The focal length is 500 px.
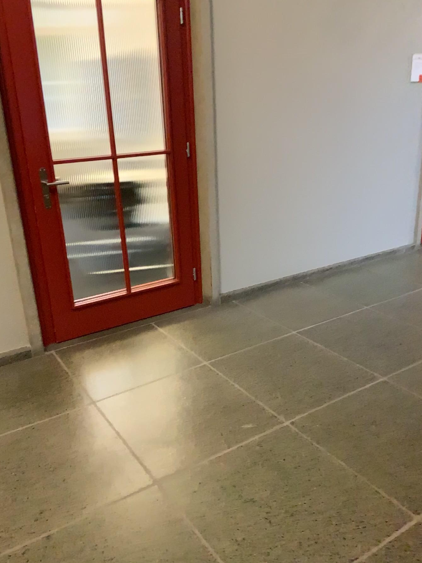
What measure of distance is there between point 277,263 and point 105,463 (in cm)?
228

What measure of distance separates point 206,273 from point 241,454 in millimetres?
1673

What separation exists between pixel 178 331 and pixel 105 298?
0.54 metres

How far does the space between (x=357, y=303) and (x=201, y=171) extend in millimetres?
1439

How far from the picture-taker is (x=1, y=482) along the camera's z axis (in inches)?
77.7

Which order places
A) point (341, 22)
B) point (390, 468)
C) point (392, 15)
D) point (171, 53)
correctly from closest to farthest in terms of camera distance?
point (390, 468) → point (171, 53) → point (341, 22) → point (392, 15)

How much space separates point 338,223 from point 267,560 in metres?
3.06

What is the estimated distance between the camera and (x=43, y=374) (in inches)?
109

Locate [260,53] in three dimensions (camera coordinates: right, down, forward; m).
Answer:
(0.33, -1.52, 3.35)

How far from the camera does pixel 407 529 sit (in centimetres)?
171

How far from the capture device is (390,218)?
4542 mm

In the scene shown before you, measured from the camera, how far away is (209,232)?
137 inches

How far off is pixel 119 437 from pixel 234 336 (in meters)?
1.13

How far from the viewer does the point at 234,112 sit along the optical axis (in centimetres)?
337

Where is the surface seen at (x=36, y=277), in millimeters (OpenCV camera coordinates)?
(-1026, -23, 2944)

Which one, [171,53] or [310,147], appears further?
[310,147]

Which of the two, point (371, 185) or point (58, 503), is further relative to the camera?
point (371, 185)

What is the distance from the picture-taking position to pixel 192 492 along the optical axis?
74.7 inches

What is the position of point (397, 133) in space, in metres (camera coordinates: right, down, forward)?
(1.60, -1.26, 4.31)

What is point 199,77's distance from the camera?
125 inches

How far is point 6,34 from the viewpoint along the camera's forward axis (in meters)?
2.52

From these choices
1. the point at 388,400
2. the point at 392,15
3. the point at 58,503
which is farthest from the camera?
the point at 392,15

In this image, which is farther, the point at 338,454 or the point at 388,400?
the point at 388,400
